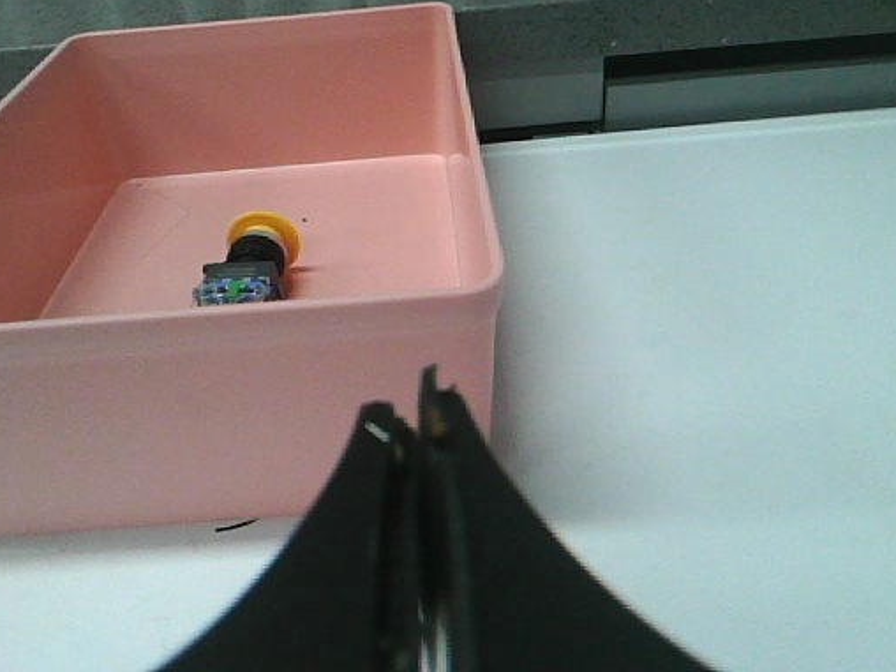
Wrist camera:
Query: Suppose two copies of the pink bin at (177,410) slid sideways at the same speed in opposite directions. Which way, left or right, is the one that exits the photo first going?
Result: Left
Query: To move the button at (249,265) farther from the middle of the picture, which way would it have to go, right or left?
Result: Left
Query: Does the button at (249,265) come before or after the image centre in a right-to-left scan?
Result: After
